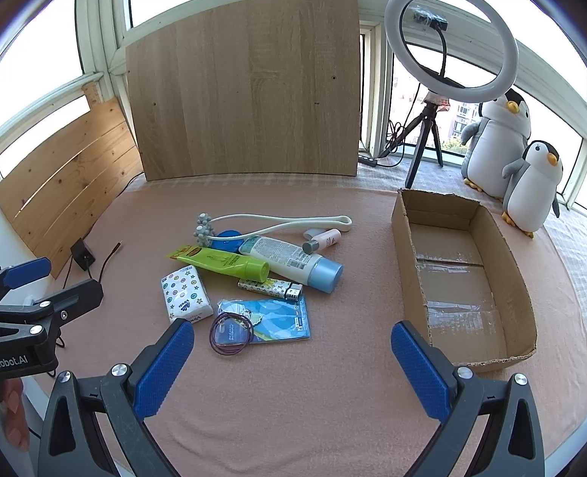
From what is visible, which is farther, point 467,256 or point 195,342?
point 467,256

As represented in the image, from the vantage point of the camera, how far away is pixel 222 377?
212 millimetres

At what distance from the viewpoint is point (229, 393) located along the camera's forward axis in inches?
7.84

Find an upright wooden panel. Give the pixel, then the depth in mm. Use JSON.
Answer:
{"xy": [245, 89], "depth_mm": 398}

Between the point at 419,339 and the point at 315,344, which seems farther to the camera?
the point at 315,344

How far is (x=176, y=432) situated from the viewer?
0.527 ft

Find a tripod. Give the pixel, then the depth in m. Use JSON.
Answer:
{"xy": [419, 151], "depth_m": 0.411}

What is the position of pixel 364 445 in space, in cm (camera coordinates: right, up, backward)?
(7.0, -19.8, -15.1)

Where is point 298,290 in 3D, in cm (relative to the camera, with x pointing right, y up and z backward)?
(0.5, -6.1, -27.4)

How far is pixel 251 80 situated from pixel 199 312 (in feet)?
1.399

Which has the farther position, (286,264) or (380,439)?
(286,264)

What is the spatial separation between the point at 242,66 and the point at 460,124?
0.559 metres

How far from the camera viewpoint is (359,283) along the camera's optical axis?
28.8 centimetres

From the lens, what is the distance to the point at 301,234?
1.168 ft

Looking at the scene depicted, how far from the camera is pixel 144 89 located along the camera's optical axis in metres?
0.402

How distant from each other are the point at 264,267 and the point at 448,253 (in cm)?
27.8

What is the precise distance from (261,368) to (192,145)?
0.488 metres

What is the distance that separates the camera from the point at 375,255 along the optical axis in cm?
31.8

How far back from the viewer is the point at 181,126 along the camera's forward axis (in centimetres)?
45.7
